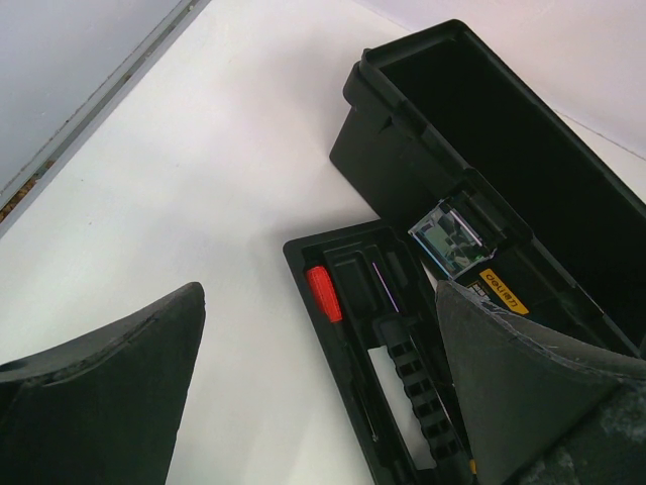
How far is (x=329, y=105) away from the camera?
507 mm

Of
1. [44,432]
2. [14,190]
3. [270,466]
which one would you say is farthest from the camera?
[14,190]

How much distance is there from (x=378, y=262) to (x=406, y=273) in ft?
0.102

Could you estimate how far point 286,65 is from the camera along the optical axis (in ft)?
1.689

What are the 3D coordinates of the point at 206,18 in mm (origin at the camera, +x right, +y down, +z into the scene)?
(-156, -293, 508)

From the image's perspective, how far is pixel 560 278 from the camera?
0.308 meters

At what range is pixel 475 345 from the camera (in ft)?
0.365

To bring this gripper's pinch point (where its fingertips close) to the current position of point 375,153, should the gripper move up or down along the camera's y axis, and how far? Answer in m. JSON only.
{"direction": "up", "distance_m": 0.107}

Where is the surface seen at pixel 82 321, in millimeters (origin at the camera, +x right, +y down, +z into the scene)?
(-199, 64, 318)

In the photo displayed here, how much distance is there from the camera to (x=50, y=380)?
66mm

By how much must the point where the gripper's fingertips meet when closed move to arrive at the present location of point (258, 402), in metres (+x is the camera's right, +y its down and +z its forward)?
(-0.055, 0.117, 0.185)

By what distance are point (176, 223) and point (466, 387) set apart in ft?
1.069

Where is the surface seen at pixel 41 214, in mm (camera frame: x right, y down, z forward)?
(-251, -25, 343)

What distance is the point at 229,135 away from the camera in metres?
0.440

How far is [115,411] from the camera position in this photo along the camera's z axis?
0.281ft

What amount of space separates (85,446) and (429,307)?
34.1 centimetres

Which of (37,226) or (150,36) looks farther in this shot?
(150,36)

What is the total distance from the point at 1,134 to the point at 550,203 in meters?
0.550

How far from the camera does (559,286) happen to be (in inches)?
12.29

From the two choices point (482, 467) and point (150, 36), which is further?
point (150, 36)

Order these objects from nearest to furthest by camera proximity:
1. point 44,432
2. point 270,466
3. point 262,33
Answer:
point 44,432, point 270,466, point 262,33

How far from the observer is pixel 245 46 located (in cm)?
50.7

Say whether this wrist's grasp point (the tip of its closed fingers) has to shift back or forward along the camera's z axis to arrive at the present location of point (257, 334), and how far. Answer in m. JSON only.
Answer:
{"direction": "forward", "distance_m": 0.209}

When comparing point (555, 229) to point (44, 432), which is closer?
point (44, 432)

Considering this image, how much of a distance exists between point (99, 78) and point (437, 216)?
1.330 ft

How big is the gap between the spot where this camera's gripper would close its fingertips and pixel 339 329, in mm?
223

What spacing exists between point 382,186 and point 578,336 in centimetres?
22.1
